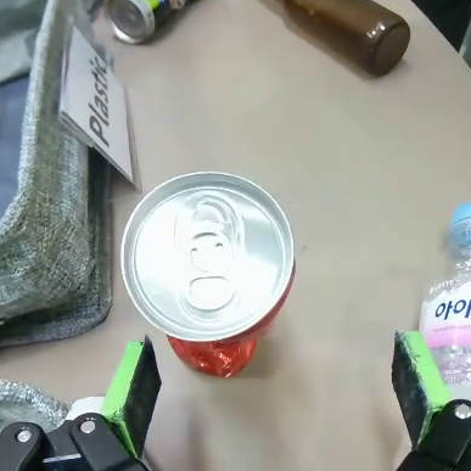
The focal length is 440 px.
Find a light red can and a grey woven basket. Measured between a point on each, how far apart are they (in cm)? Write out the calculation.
Light red can: at (208, 242), depth ≈ 12.9 cm
Grey woven basket: at (31, 264), depth ≈ 17.8 cm
Gap in the image plane ≈ 8.8 cm
Depth gap = 17.8 - 12.9 = 4.9 cm
Straight-line distance = √(gap in the image plane² + depth gap²) = √(8.8² + 4.9²) = 10.1 cm
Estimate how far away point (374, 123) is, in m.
0.318
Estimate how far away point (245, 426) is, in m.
0.208
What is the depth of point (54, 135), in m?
0.203
